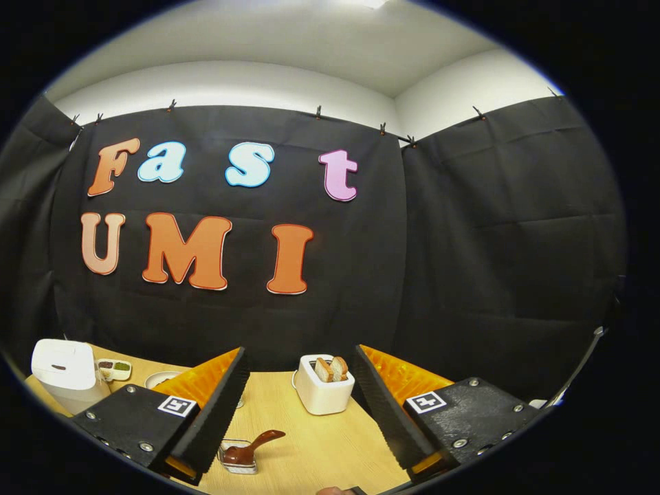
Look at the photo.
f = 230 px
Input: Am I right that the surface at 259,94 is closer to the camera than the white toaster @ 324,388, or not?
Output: No
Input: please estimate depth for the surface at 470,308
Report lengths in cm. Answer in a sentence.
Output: Relative to the camera, the surface at 470,308 sits at a depth of 68.2 cm.
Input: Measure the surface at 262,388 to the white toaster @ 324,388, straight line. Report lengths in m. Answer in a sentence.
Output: The Euclidean distance from the surface at 262,388 to the white toaster @ 324,388 measures 0.289 m.
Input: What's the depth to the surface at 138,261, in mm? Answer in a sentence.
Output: The z-distance from the camera to the surface at 138,261 is 633 mm.
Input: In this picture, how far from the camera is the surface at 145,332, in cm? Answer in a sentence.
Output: From where the picture was taken, the surface at 145,332 is about 61.2 cm away.
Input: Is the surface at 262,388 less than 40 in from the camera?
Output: Yes
